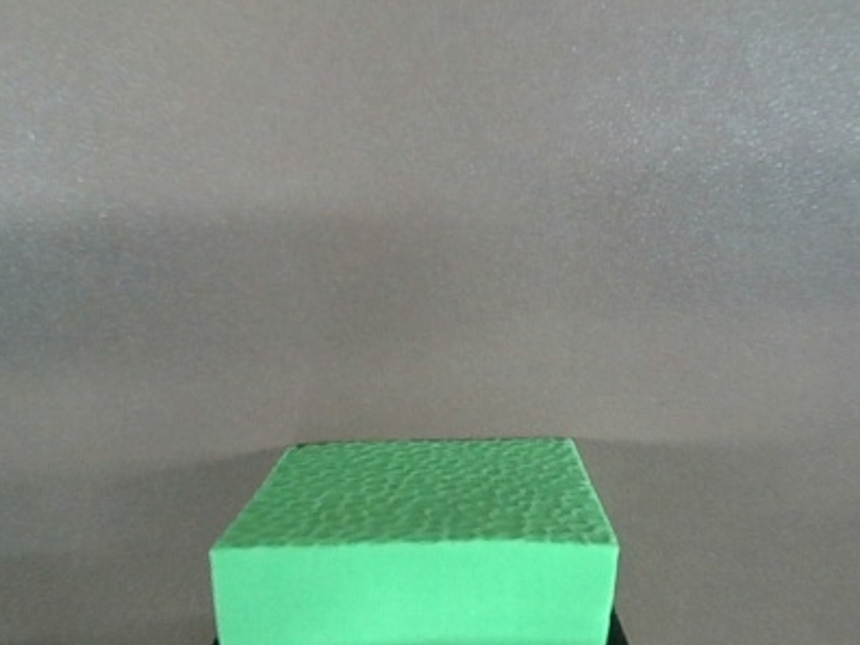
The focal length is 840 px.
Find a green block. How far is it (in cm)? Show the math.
Position in the image: (415, 591)
Edge pixels: (220, 640), (604, 640)
Apparent span = 604 - 220 = 384 px
Physical span: about 5.7 cm
Depth = focal length * physical span / apparent span = 840 * 5.7 / 384 = 12.5 cm
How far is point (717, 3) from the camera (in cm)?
16.9
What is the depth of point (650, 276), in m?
0.177
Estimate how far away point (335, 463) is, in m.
0.164
